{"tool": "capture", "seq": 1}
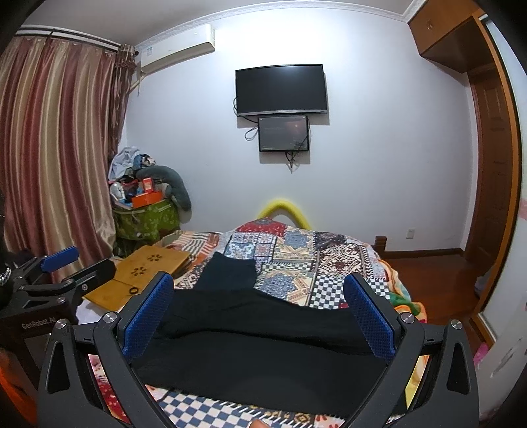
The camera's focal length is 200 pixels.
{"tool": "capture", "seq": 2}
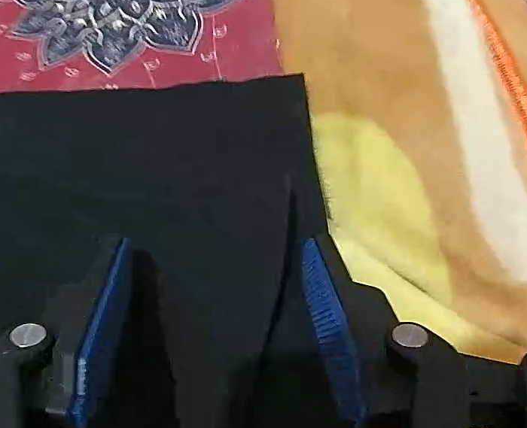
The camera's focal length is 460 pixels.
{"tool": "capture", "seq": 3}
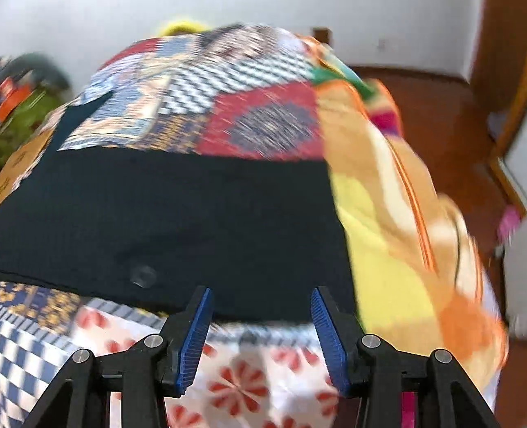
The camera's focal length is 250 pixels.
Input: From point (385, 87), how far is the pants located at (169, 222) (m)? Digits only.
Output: 1.69
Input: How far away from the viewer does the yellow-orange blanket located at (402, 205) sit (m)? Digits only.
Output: 0.24
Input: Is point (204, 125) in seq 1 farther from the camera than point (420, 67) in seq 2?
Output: yes
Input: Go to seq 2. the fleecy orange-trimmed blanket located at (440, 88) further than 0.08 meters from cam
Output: yes
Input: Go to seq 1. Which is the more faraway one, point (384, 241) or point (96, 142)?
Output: point (96, 142)
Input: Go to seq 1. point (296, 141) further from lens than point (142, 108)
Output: no
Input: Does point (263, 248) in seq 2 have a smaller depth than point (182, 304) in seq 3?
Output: yes
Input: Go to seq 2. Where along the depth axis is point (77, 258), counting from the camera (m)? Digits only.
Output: 0.13
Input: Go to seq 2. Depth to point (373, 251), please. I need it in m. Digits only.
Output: 0.15
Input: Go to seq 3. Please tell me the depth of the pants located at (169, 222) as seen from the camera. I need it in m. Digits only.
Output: 0.20
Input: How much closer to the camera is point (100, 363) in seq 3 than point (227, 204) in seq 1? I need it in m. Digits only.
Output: 1.78
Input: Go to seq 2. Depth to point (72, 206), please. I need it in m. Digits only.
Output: 0.14
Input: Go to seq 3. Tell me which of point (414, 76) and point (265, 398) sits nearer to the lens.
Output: point (265, 398)
